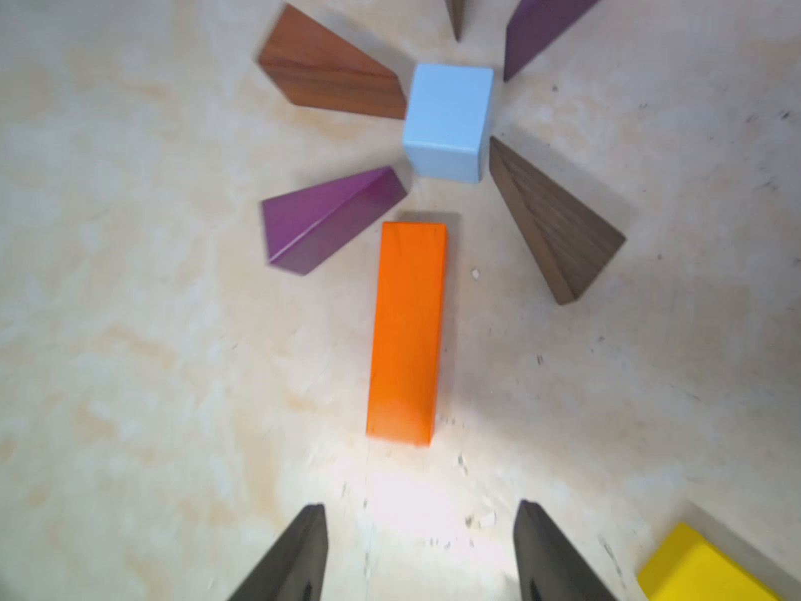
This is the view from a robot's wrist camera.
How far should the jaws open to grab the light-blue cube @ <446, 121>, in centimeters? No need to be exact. Somewhere near 3 cm.
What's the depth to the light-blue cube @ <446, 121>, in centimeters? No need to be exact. Its depth is about 12 cm.
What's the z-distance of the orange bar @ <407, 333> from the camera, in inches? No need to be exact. I'd say 5 in.
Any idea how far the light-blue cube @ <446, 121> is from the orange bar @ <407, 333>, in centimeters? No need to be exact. They're about 8 cm apart.
